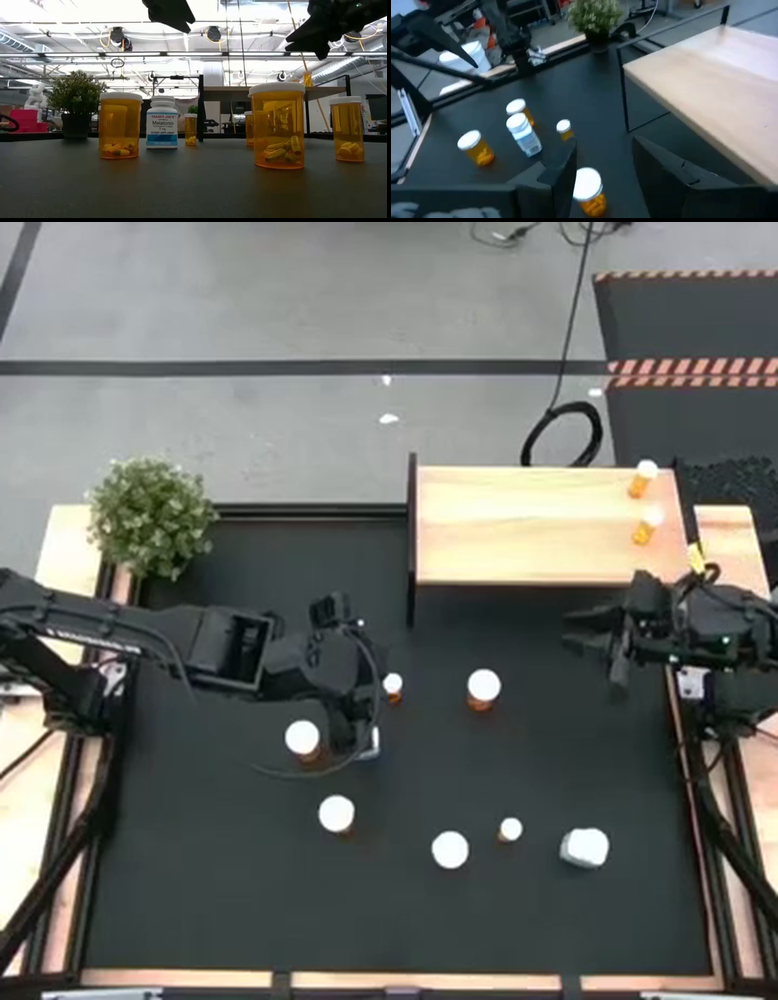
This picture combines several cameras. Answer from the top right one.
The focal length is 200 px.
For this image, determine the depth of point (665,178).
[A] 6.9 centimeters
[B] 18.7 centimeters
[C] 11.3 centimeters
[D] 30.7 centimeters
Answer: A
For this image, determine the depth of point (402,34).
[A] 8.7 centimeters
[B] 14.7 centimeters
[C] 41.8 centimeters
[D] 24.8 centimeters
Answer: D
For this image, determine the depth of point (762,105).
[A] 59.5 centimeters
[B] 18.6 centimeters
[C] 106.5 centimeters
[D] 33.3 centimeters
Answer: B
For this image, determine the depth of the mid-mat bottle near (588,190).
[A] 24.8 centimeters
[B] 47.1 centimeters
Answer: A
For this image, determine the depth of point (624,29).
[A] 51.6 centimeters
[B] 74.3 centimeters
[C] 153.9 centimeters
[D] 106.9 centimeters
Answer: B
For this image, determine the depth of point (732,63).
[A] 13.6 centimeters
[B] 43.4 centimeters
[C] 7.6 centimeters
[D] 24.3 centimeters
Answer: D
